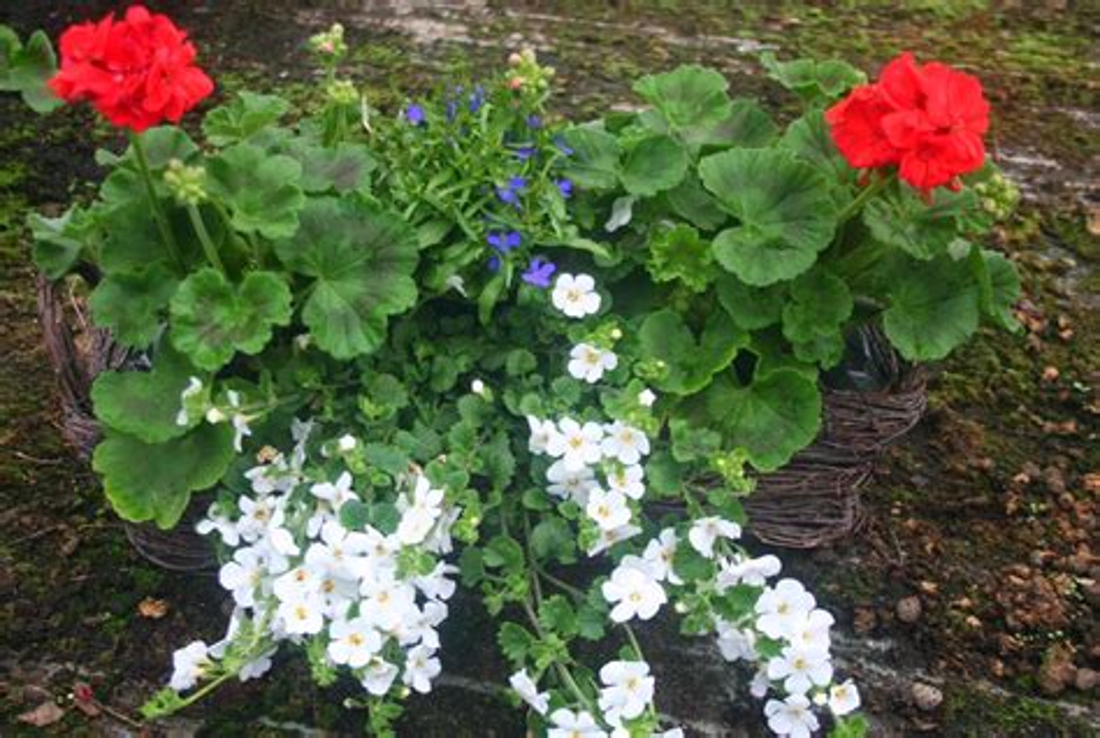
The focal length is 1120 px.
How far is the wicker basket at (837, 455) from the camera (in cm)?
63.2
